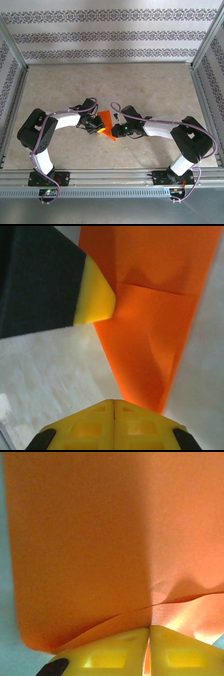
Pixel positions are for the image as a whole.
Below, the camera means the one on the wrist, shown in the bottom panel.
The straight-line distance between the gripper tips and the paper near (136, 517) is 5.6 cm.
